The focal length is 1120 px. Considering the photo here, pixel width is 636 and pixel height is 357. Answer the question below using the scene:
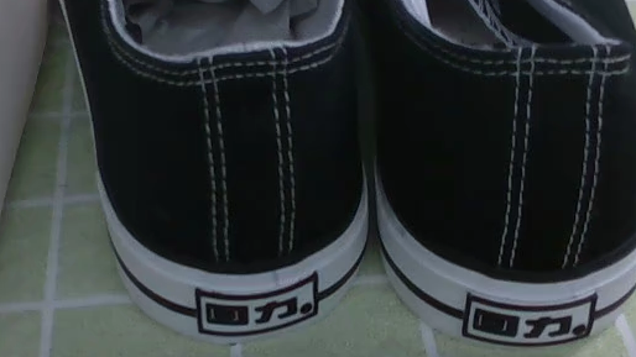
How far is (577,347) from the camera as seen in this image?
280mm

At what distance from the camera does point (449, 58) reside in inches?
9.37

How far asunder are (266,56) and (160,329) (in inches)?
3.60

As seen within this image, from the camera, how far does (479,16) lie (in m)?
0.256

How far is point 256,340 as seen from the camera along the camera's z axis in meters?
0.286

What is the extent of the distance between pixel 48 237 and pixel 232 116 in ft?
0.334

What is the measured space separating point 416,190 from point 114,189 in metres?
0.072

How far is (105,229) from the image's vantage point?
1.039ft

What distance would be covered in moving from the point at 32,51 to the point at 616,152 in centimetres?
18.0

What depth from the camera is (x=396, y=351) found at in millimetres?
281

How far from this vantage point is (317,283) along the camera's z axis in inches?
10.94

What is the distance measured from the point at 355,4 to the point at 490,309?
0.268ft

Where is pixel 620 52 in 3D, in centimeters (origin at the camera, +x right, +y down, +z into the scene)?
(6.2, -2.6, 23.6)

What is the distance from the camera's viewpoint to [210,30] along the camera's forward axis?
0.943 feet

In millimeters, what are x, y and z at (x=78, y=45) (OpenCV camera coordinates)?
(-57, -32, 266)

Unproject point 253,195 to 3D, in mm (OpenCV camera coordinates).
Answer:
(-15, 4, 253)

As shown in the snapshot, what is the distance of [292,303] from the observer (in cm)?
27.8

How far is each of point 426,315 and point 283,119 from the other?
0.072m
